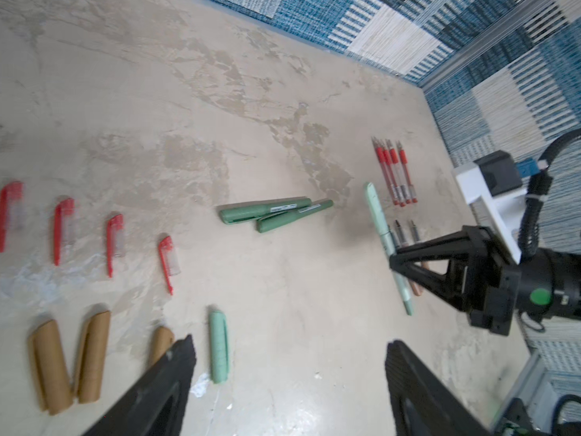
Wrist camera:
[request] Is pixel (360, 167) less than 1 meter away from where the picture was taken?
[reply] Yes.
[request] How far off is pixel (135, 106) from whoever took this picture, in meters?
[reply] 0.29 meters.
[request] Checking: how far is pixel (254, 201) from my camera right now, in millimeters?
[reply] 335 millimeters.
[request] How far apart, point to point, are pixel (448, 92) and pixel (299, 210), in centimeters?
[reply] 71 centimeters.
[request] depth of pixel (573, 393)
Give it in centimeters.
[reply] 64 centimeters.
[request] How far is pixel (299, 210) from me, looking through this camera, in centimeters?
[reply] 36 centimeters.
